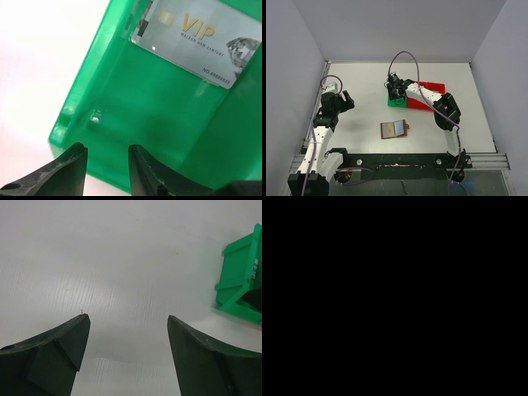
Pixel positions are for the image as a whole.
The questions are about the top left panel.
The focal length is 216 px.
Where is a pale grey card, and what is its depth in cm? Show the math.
Location: (200, 43)
Edge pixels: (149, 8), (249, 60)
Apparent size = √((249 − 149)² + (60 − 8)²) = 113 px
True size ≈ 9.4 cm
Distance from the camera = focal length × true size ÷ apparent size = 216 × 9.4 ÷ 113 = 18.0 cm
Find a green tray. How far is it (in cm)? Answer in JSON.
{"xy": [156, 111], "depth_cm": 19.8}
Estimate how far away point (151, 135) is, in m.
0.20
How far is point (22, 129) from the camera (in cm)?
21.8
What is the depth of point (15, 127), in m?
0.22
